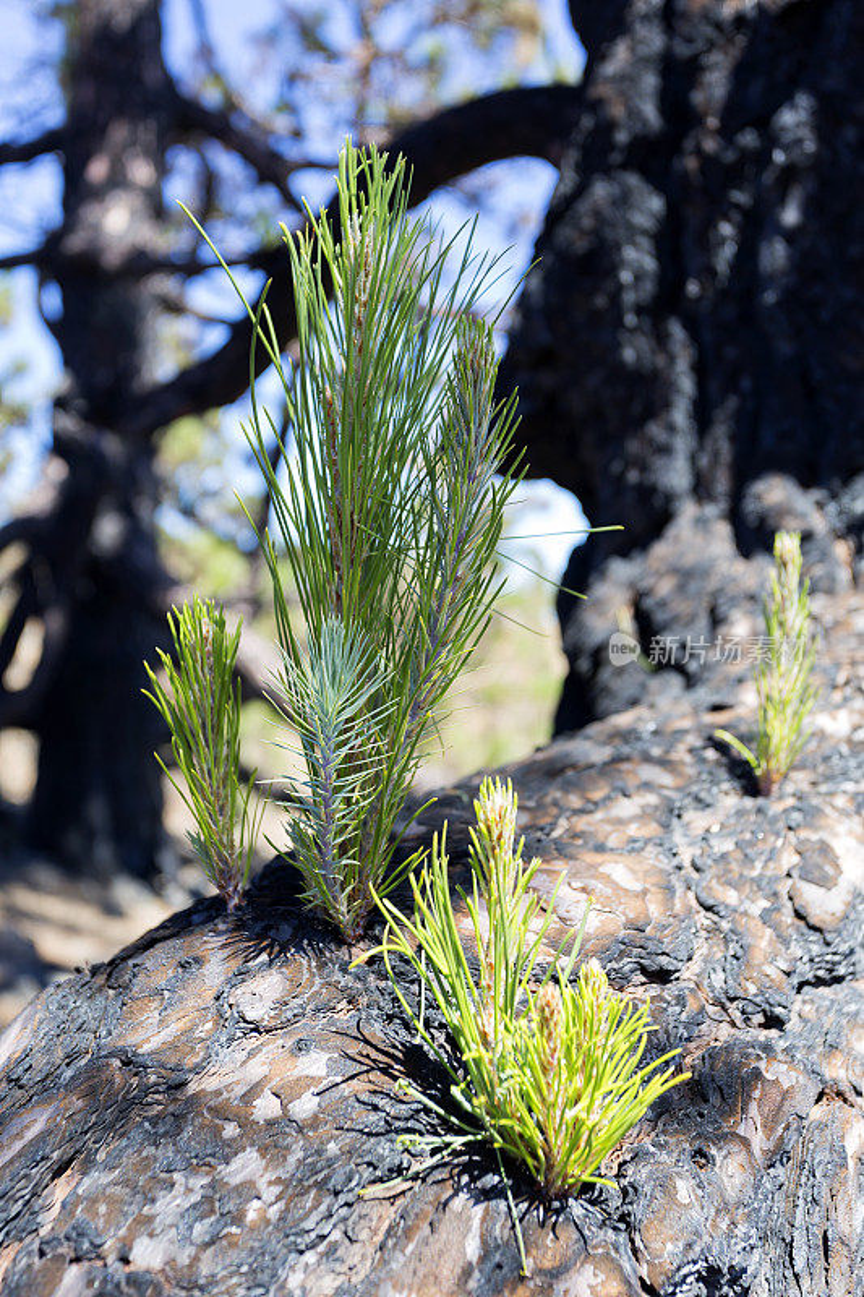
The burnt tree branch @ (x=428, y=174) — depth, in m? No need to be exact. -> 2.0 m
